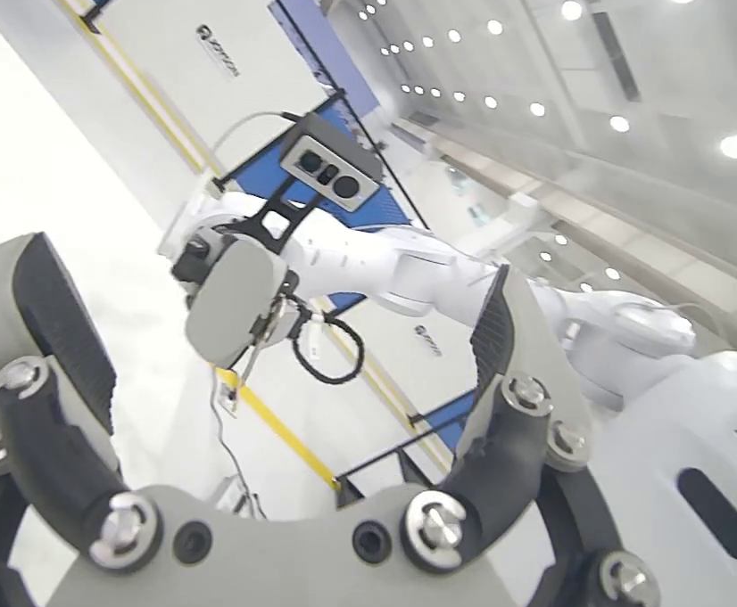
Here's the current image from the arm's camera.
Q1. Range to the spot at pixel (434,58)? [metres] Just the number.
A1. 7.74

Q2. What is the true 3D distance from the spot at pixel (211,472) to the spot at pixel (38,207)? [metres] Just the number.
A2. 1.33

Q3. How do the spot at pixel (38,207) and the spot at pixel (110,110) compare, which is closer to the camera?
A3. spot at pixel (38,207)

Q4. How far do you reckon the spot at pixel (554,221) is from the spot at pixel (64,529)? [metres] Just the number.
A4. 8.44

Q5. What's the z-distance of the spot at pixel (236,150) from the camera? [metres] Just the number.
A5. 2.95

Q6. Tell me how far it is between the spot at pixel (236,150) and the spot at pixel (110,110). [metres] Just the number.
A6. 1.01

